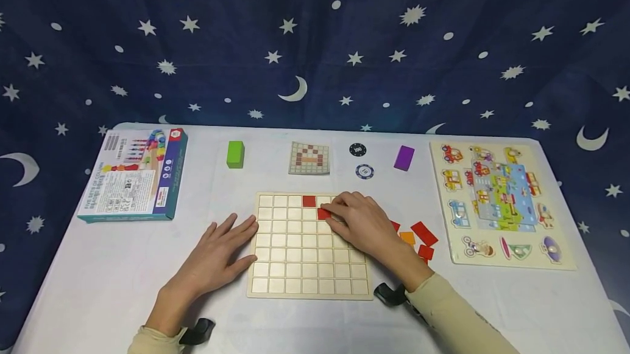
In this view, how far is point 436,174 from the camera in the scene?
2.090 ft

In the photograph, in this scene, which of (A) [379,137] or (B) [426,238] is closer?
(B) [426,238]

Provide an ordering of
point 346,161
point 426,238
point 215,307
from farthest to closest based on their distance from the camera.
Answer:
point 346,161 > point 426,238 > point 215,307

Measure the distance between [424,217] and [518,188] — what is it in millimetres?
221

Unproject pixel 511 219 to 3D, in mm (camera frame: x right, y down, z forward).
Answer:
(389, 94, 596)

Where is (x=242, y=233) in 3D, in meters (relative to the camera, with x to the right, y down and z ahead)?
(-0.134, 0.117, 0.518)

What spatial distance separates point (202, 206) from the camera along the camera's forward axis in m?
0.565

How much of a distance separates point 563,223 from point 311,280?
20.36 inches

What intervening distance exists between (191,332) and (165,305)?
6.5 centimetres

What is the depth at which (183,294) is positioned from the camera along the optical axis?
0.403 meters

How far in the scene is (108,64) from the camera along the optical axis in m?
0.494

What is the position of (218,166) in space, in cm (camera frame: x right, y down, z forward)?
(-21.2, -2.5, 60.8)

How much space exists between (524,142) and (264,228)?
62.8cm

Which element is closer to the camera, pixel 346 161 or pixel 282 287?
pixel 282 287

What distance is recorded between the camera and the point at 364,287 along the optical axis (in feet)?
1.686

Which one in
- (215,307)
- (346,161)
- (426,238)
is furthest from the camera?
(346,161)

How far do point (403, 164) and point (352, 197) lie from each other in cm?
18.2

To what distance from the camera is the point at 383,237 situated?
46.4cm

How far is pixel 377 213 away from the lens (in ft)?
1.643

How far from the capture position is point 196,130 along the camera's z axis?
0.662 meters

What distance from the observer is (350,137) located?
687 millimetres

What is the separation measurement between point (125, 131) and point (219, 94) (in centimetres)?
24.3

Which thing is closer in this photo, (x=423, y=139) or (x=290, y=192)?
(x=290, y=192)
